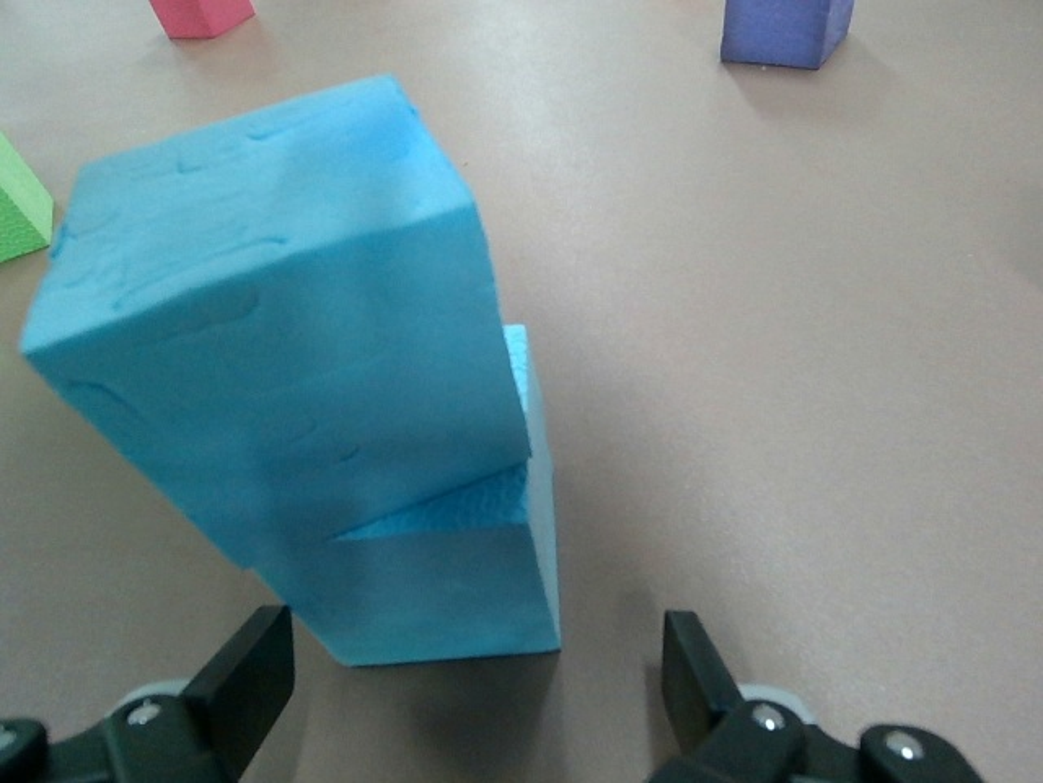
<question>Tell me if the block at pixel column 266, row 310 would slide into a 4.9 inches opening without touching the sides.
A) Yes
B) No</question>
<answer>A) Yes</answer>
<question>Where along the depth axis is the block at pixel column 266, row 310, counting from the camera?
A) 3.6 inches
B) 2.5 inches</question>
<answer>A) 3.6 inches</answer>
